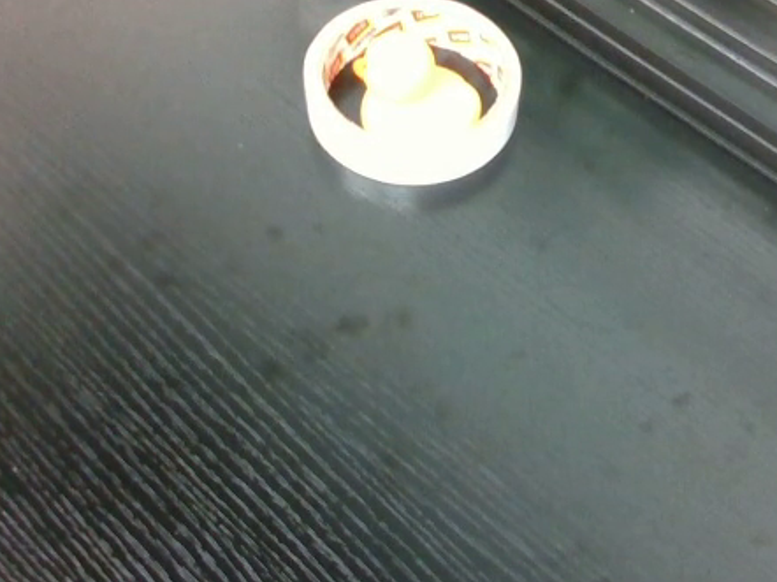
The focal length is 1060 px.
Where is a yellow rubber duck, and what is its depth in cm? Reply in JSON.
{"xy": [417, 99], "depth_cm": 44.0}
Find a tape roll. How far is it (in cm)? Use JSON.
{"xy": [456, 29], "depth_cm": 47.8}
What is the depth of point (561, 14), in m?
0.491
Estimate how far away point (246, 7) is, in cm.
49.1
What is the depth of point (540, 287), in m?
0.428
